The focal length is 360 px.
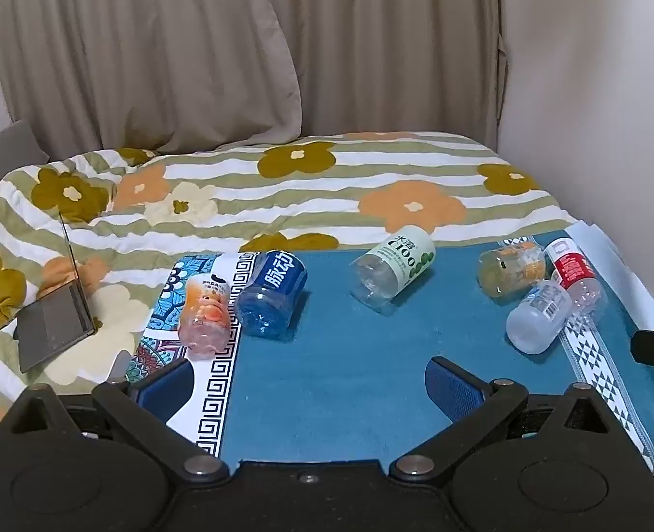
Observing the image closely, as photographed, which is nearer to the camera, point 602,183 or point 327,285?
point 327,285

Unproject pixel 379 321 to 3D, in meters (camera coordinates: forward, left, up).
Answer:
(0.423, -0.062, -0.066)

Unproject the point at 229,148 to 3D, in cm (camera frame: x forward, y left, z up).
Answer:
(137.8, 39.5, 48.2)

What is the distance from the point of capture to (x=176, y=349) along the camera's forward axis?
0.400 meters

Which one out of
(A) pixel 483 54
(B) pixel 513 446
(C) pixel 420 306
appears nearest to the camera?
(B) pixel 513 446

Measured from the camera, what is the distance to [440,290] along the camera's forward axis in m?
0.455

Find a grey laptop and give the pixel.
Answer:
[56,321]

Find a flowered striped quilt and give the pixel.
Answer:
[268,185]

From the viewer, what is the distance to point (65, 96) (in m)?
1.157

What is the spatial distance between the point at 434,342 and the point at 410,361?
0.040m

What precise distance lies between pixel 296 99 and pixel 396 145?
0.414 metres

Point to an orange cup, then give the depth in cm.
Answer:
(512,267), 40.5 cm

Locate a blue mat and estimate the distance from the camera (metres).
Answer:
(341,379), 0.364 metres

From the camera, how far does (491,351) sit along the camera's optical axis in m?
0.375

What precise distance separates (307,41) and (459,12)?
2.171 feet

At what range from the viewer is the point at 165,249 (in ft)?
2.913

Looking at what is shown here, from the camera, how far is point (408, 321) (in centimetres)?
42.0

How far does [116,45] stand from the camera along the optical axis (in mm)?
1103

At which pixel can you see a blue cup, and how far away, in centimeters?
[271, 295], 38.3 centimeters

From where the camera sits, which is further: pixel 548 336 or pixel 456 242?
pixel 456 242

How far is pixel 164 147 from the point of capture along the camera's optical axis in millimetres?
1522

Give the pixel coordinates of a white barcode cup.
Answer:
(539, 317)

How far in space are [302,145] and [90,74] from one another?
3.309 ft
